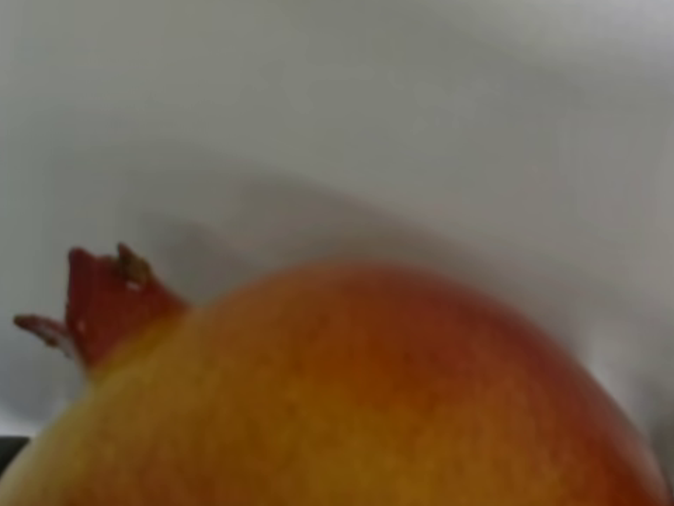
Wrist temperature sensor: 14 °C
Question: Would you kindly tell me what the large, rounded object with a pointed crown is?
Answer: It is a pomegranate.

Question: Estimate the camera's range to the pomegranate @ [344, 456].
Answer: 0.075 meters

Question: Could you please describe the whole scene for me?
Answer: A single fruit fills much of the lower part of the view, seen very close up and slightly blurry. Behind it is a plain, pale surface with soft shadows, and a small dark patch shows at the lower left edge.

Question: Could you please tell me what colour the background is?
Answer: Greyish white.

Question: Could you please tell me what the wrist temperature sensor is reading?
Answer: 14 °C.

